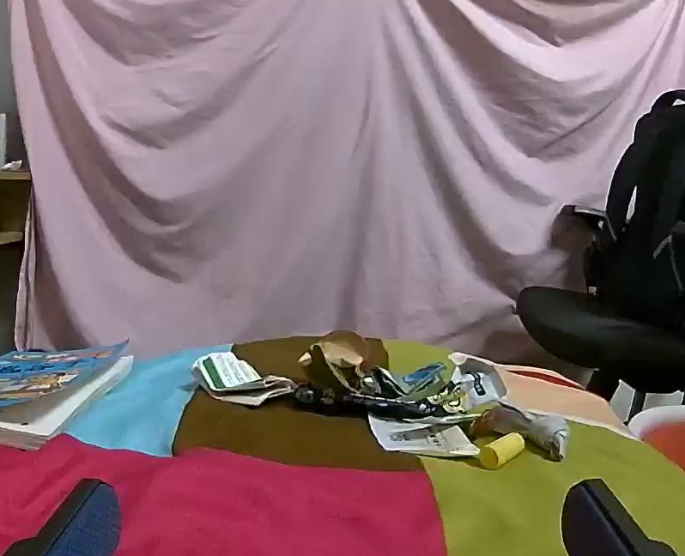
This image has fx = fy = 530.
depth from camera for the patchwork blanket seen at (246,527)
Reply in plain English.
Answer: Its depth is about 0.216 meters.
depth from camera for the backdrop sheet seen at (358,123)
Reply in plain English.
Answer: Its depth is about 1.192 meters.
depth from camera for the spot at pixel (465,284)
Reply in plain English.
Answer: Its depth is about 1.257 meters.
